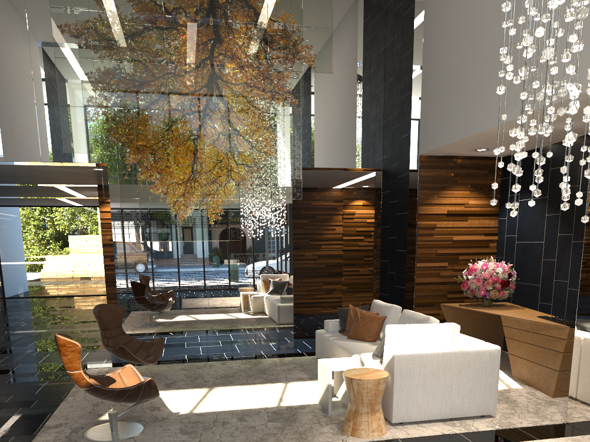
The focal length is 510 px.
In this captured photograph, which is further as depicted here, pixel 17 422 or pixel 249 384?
pixel 249 384

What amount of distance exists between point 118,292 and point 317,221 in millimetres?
5079

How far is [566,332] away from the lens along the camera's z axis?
509 cm

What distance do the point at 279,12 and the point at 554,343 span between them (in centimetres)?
549

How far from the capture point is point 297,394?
17.1 feet

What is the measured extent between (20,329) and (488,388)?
8.91 m

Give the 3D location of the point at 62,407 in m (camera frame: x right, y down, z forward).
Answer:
(-2.35, 1.84, 4.82)

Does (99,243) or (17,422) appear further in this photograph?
(99,243)

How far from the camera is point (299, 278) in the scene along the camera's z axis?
37.7ft

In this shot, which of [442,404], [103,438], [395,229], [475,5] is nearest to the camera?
[103,438]

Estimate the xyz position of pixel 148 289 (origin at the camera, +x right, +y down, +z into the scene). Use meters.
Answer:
(-2.30, 1.06, 7.97)

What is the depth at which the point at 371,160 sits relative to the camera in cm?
882

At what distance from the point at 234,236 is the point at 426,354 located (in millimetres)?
3791

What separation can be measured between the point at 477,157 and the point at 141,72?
4.72 metres

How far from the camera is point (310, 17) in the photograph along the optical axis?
773 cm

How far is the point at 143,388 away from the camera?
157 inches

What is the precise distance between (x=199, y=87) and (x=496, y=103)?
3.77 m

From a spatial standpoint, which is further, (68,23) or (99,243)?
(99,243)

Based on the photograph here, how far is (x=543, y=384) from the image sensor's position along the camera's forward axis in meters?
5.22

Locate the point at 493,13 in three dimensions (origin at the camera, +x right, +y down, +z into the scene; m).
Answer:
(2.07, -2.09, 5.97)

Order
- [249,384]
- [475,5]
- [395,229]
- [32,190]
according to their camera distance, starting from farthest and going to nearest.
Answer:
[32,190] > [395,229] > [475,5] > [249,384]

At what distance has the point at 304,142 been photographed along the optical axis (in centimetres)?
859

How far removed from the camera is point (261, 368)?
6.39m
